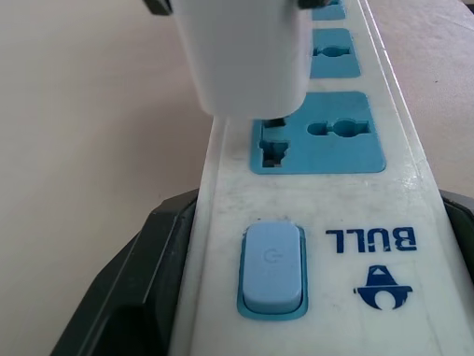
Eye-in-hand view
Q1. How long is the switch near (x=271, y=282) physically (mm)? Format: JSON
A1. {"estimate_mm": 19}

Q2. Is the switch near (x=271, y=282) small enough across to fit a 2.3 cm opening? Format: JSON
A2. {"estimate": true}

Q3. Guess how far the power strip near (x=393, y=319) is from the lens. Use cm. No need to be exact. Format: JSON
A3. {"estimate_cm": 7}

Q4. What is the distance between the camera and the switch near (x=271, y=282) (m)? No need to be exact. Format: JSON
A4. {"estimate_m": 0.07}

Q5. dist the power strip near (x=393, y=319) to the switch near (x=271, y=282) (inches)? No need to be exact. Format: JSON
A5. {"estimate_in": 1}

